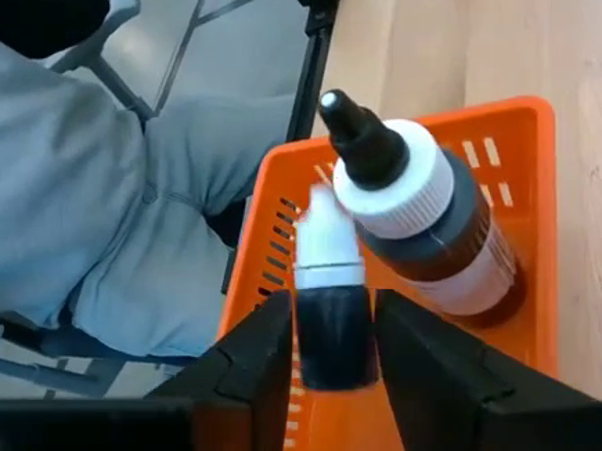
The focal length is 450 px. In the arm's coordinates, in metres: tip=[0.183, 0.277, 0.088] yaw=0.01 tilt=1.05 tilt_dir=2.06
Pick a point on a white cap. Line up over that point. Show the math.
White cap: pixel (327, 240)
Where the gripper would land: (462, 372)
Offset right in the picture ≈ 0.010 m, ignoring height (the point only appears left of the landing spot because of the viewpoint)
Offset up in the picture ≈ 0.009 m
Picture right, in the arm's axes = (cos(yaw), sin(yaw)) = (cos(0.01), sin(0.01)) = (1.000, 0.010)
Picture up, in the arm's axes = (-sin(yaw), cos(yaw)) = (-0.010, 1.000)
Move = offset right * picture right + offset up * picture up = 0.010 * (1.000, 0.010) + 0.009 * (-0.010, 1.000) = (0.010, 0.009) m
Goal = tip + move = (0.183, 0.277) + (0.010, 0.009) = (0.193, 0.286) m
Distance to move = sqrt(0.010^2 + 0.009^2) = 0.013 m
Lined up to begin with (within 0.02 m)? 0.013 < 0.02, so yes
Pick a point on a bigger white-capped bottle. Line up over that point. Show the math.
Bigger white-capped bottle: pixel (425, 228)
Where the gripper would land: (462, 372)
Offset right in the picture ≈ 0.023 m, ignoring height (the point only appears left of the landing spot because of the viewpoint)
Offset up in the picture ≈ 0.018 m
Picture right, in the arm's axes = (cos(yaw), sin(yaw)) = (cos(0.01), sin(0.01)) = (1.000, 0.010)
Picture up, in the arm's axes = (-sin(yaw), cos(yaw)) = (-0.010, 1.000)
Move = offset right * picture right + offset up * picture up = 0.023 * (1.000, 0.010) + 0.018 * (-0.010, 1.000) = (0.023, 0.018) m
Goal = tip + move = (0.183, 0.277) + (0.023, 0.018) = (0.206, 0.295) m
Distance to move = sqrt(0.023^2 + 0.018^2) = 0.029 m
Lined up to begin with (within 0.02 m)? 0.029 >= 0.02, so no
